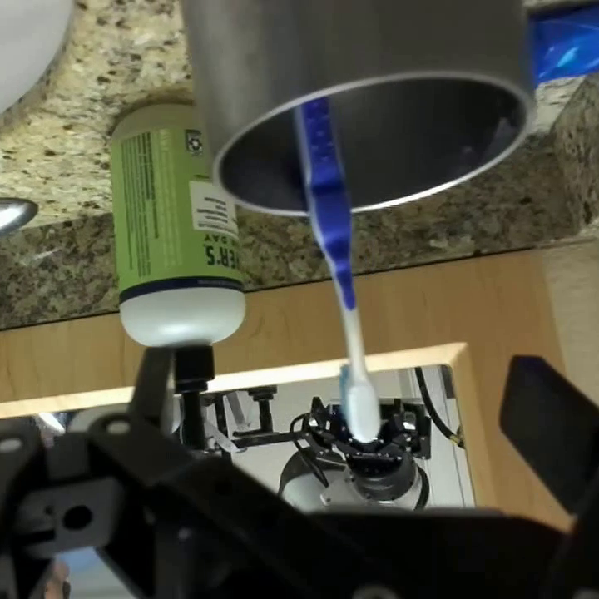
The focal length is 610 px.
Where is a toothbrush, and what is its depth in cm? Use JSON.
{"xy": [329, 212], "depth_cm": 18.5}
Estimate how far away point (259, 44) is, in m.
0.14
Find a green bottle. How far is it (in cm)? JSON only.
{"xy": [161, 216], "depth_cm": 31.0}
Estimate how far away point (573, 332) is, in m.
0.41
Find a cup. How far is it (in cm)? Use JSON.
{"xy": [407, 33], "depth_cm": 12.4}
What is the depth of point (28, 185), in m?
0.41
